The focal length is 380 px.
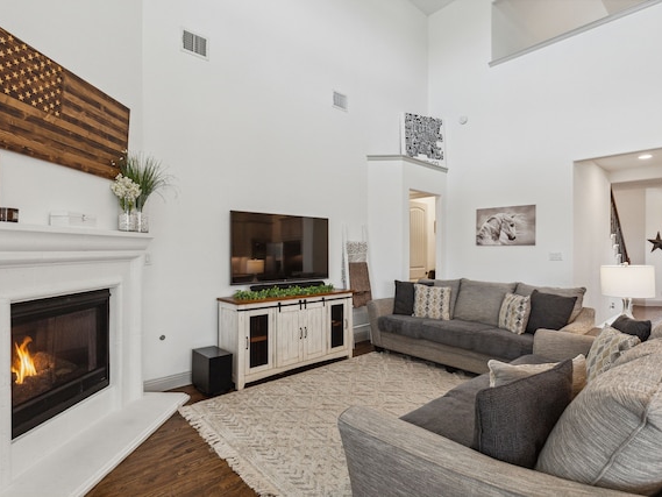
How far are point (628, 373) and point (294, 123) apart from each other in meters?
4.24

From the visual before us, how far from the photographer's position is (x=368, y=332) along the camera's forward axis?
533 cm

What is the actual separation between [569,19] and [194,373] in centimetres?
817

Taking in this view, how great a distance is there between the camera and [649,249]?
821 cm

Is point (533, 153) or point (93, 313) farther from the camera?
point (533, 153)

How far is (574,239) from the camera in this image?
193 inches

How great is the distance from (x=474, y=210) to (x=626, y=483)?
5.33 meters

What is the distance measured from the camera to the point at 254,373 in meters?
3.56

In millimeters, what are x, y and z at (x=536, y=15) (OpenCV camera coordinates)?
(3579, -4040, 6505)

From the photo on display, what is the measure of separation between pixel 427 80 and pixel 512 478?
672 centimetres

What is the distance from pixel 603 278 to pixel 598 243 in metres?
2.81

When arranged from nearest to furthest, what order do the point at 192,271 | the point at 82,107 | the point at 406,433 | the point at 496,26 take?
1. the point at 406,433
2. the point at 82,107
3. the point at 192,271
4. the point at 496,26

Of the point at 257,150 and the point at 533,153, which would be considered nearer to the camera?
the point at 257,150

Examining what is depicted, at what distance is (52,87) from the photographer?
2.41 meters

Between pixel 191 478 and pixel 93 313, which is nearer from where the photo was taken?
pixel 191 478

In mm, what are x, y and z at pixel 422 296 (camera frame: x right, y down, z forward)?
(1091, 565, 4472)

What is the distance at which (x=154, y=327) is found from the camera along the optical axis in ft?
11.3

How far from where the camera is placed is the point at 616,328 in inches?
84.4

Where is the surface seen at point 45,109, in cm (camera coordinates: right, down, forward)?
(-174, -84, 236)

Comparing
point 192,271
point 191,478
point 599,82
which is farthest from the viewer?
point 599,82

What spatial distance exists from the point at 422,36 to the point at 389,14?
94cm

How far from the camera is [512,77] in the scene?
18.1ft

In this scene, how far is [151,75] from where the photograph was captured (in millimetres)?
3456
